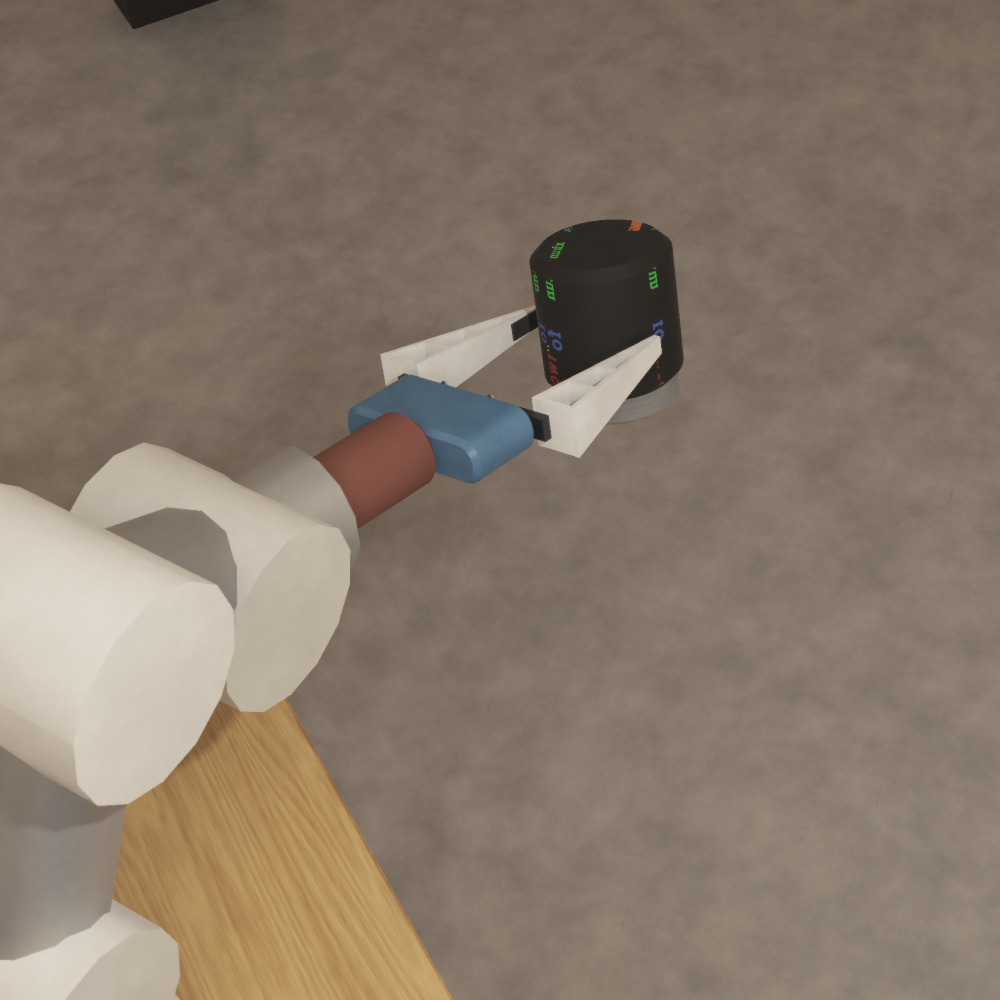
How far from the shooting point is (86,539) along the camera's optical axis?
2.740 ft

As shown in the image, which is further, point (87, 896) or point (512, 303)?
point (512, 303)

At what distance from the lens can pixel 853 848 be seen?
2046 mm

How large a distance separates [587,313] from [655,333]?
4.2 cm

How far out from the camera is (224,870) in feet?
3.622

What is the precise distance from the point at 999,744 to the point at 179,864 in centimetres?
121.1

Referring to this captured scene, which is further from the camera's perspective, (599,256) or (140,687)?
(599,256)

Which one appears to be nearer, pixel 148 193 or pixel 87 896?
pixel 87 896

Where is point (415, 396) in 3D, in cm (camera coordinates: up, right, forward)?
(5.5, -4.5, 112.7)

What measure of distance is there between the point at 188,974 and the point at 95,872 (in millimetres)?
207

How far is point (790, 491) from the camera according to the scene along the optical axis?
2.355 meters

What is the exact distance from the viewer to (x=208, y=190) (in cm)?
276.5

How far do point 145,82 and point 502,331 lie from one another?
6.087 feet

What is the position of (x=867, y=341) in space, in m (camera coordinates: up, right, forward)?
(0.188, 0.437, 2.504)

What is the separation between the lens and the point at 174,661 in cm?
83.5

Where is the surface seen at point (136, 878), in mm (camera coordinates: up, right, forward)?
(-199, -191, 1104)

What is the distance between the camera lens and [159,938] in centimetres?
91.4

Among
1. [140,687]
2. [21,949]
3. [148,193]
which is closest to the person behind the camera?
[140,687]

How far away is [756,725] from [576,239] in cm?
105.0

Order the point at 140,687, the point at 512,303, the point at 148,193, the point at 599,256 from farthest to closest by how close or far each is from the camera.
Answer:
the point at 148,193 > the point at 512,303 > the point at 599,256 > the point at 140,687

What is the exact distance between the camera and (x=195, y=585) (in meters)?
0.826

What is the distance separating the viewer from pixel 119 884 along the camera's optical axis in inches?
43.40

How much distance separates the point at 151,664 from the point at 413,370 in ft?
1.243
